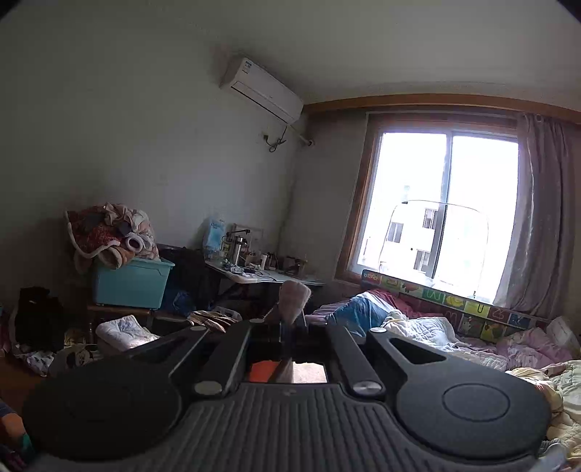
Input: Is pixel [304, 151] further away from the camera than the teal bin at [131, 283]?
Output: Yep.
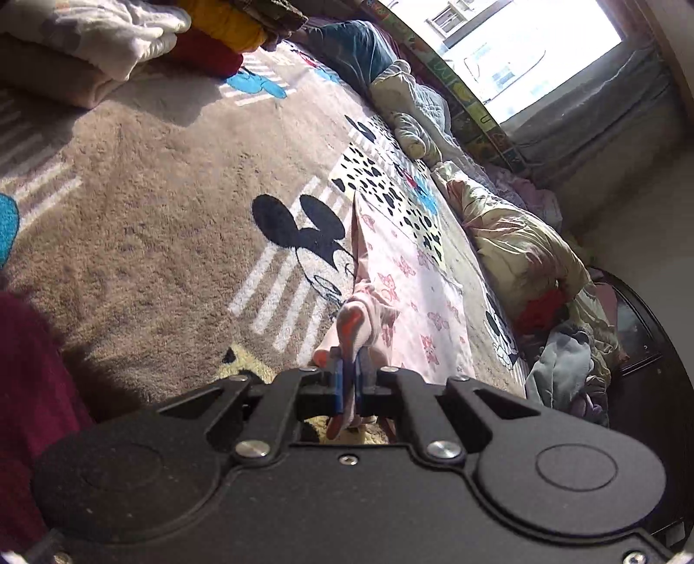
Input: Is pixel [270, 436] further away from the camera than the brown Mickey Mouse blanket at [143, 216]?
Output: Nope.
